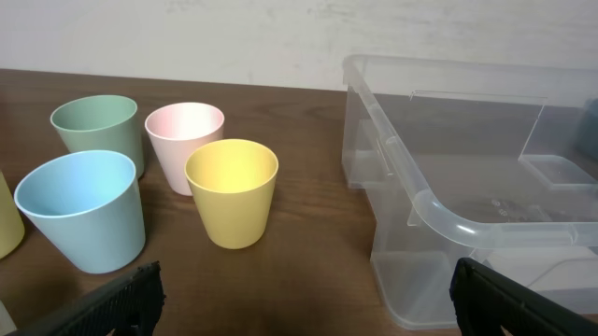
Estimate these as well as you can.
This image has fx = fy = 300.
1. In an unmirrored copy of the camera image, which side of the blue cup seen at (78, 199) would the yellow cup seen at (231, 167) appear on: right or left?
right
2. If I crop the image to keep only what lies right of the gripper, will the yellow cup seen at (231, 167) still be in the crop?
no
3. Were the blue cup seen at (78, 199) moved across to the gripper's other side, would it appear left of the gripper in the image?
no
